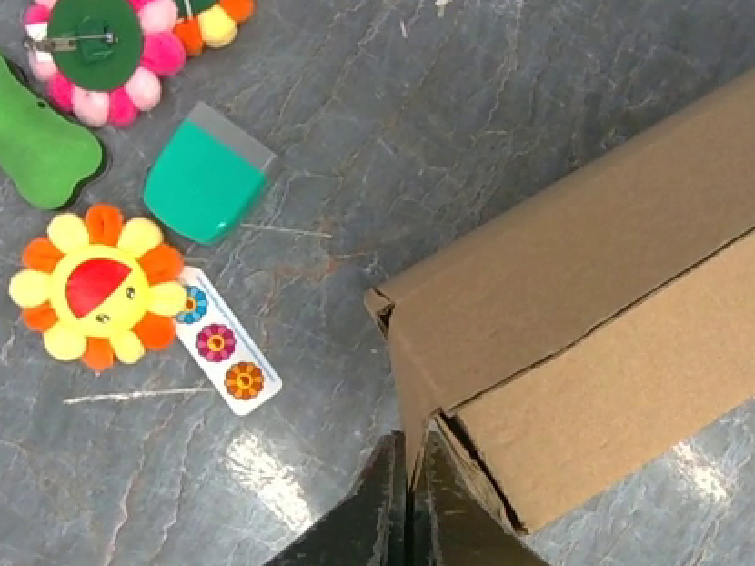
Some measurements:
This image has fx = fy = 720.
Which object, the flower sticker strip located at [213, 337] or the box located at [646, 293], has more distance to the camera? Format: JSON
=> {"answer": "flower sticker strip"}
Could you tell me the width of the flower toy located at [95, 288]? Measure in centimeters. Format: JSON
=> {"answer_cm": 6.4}
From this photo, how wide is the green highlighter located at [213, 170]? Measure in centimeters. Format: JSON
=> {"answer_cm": 4.3}
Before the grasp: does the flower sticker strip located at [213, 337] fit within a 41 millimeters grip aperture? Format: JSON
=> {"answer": true}
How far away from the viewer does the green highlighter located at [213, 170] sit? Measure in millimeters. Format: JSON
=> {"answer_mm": 304}
